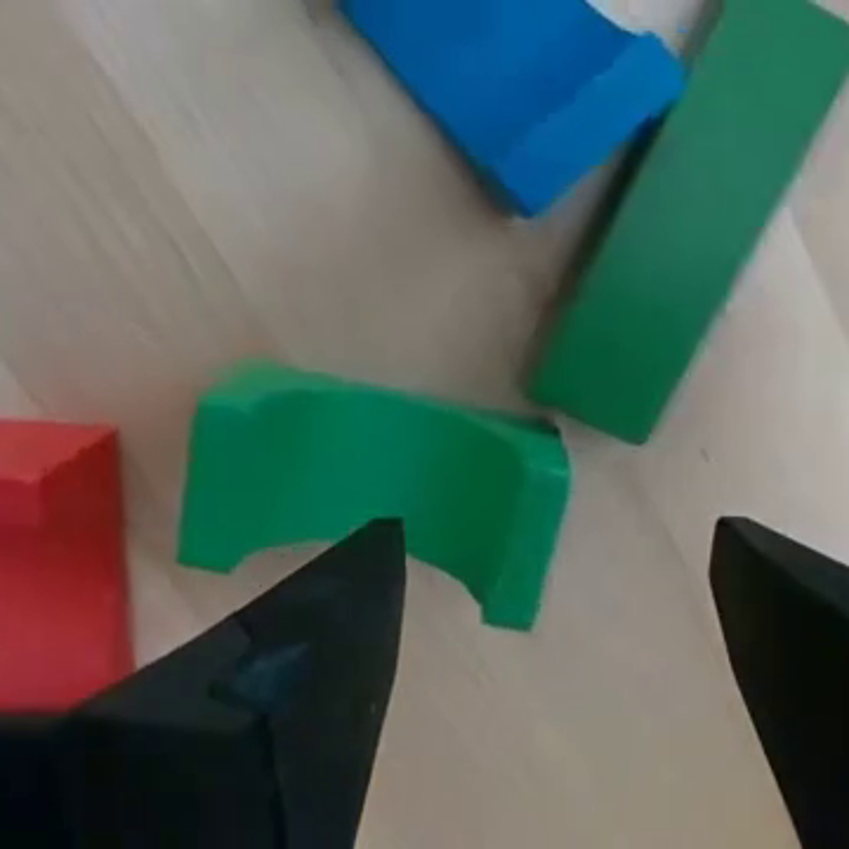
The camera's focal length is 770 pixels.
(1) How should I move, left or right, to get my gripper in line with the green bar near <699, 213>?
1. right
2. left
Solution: 1.
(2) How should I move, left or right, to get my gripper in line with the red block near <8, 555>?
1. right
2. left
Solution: 2.
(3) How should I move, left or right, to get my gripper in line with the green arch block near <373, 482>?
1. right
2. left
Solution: 2.
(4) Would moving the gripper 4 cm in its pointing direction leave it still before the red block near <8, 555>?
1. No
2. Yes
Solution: 1.
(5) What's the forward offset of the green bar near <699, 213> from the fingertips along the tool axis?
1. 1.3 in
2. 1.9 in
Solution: 1.
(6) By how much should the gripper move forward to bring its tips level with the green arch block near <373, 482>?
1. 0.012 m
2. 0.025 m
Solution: 2.
